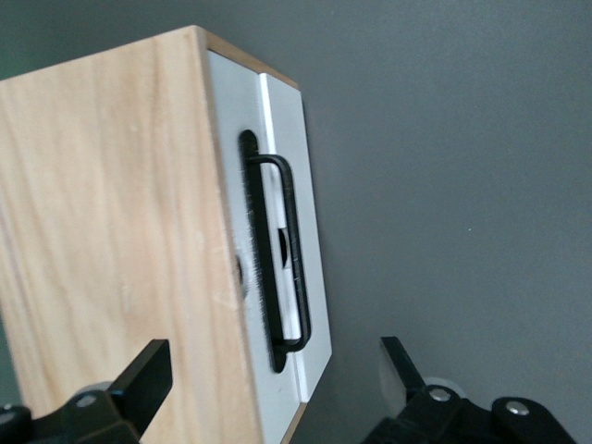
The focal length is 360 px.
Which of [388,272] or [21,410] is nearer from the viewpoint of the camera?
[21,410]

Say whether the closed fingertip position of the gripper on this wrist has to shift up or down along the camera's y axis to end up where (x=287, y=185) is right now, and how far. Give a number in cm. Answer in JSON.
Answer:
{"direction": "up", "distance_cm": 9.4}

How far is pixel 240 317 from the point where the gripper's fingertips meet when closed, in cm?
10.1

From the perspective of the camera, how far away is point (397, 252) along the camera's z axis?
0.42 metres

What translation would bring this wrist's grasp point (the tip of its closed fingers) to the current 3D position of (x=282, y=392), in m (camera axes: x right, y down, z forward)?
(-0.004, 0.088, 0.157)

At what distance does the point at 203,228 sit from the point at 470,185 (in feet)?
0.95

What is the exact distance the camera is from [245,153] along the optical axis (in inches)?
10.97

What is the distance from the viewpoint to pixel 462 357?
41.8cm

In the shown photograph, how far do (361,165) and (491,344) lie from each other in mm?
253

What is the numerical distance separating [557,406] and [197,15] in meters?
0.63

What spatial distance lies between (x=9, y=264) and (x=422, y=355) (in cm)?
44.5

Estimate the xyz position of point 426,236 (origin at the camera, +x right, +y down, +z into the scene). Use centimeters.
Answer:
(14.6, 1.2, 40.7)

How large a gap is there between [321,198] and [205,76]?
23.2 centimetres

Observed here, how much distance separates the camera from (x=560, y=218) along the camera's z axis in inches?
14.28

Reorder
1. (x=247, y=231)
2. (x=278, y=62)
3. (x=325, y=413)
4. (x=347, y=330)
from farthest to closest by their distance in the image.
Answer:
(x=325, y=413), (x=347, y=330), (x=278, y=62), (x=247, y=231)

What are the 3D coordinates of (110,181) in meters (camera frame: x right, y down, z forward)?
(-0.143, -0.034, 0.270)

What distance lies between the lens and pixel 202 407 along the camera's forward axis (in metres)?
0.28

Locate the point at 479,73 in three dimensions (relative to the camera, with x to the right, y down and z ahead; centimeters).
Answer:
(18.5, -15.6, 36.3)

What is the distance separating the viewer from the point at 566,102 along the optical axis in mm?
344

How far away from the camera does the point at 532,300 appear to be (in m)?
0.38

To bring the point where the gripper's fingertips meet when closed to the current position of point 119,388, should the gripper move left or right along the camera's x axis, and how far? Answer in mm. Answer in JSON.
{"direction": "left", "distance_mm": 48}

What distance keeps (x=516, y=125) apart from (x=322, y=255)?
0.832ft

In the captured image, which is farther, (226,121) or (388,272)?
(388,272)

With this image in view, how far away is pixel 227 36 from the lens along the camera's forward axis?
1.452 ft

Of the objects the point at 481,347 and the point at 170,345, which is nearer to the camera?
the point at 170,345

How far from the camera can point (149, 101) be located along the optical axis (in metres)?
0.25

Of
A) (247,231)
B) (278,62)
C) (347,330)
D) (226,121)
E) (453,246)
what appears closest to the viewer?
(226,121)
